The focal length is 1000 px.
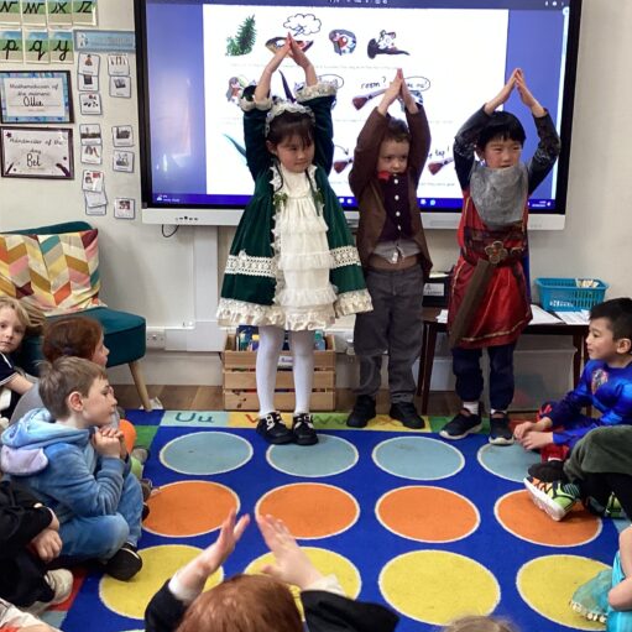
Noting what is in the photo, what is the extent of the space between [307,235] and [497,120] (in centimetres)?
82

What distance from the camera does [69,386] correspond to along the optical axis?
2720mm

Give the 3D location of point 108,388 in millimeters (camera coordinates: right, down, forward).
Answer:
(-579, 204, 2818)

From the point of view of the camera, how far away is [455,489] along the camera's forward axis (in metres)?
3.39

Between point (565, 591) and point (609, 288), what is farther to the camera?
point (609, 288)

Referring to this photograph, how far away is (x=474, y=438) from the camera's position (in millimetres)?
3875

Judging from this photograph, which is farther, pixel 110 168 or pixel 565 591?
pixel 110 168

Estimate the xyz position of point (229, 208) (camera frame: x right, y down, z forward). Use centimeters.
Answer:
(-36, -45, 420)

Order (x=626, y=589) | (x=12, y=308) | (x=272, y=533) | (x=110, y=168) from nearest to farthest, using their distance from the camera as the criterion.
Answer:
(x=272, y=533), (x=626, y=589), (x=12, y=308), (x=110, y=168)

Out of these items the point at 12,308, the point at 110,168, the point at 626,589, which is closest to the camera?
the point at 626,589

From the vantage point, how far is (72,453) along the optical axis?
2673 mm

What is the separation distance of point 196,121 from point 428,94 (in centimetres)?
96

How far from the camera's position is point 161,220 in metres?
4.23

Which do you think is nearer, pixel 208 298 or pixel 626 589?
pixel 626 589

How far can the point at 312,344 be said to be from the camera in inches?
153

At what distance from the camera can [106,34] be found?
416 centimetres

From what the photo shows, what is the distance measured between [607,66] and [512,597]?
2390mm

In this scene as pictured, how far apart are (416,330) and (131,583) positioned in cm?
167

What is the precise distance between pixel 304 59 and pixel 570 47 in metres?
1.13

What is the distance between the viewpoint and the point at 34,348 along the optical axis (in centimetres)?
382

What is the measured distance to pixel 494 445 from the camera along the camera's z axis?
379 cm

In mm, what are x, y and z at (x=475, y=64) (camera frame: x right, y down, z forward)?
(649, -1019, 4095)

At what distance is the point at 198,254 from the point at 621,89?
1.90 metres
